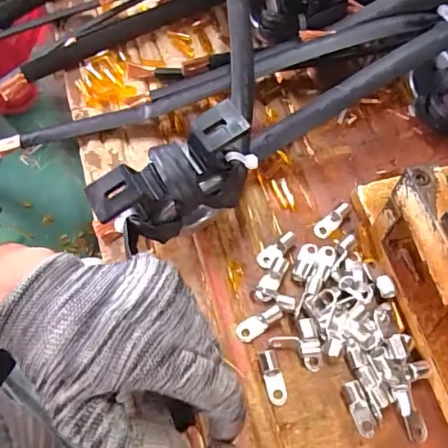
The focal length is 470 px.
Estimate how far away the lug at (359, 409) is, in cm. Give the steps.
Edges: (347, 382), (371, 437)
Real span: about 3.7 cm
Apparent span = sqrt((371 - 347)^2 + (437 - 382)^2) = 60 px
Depth = focal length * real span / apparent span = 470 * 3.7 / 60 = 29.0 cm
